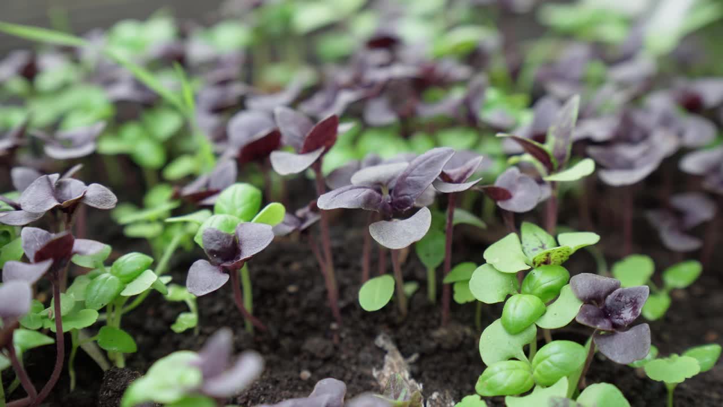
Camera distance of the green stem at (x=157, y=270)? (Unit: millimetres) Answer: About 199 mm
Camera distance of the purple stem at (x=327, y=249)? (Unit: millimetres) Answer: About 196 mm
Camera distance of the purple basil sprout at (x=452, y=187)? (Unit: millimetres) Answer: About 173 mm
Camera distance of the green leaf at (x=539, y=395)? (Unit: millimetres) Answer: About 155 mm
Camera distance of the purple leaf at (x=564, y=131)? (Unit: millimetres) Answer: About 191 mm
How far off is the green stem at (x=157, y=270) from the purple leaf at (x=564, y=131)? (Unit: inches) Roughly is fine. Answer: About 4 in
